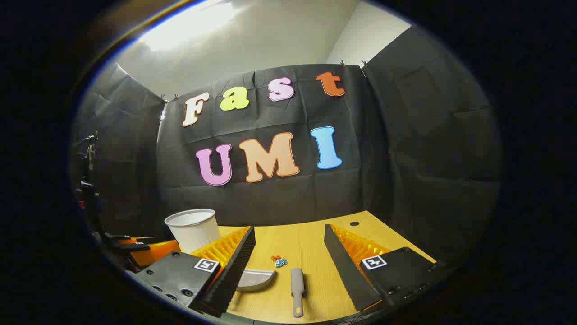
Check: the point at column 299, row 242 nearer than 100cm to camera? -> Yep.
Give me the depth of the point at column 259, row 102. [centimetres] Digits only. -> 89.0
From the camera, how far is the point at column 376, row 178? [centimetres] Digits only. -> 83.8
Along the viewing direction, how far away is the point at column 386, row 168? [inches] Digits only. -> 32.9
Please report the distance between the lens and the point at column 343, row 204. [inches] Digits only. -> 33.7
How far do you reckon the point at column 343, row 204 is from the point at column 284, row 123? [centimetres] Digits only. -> 67.1
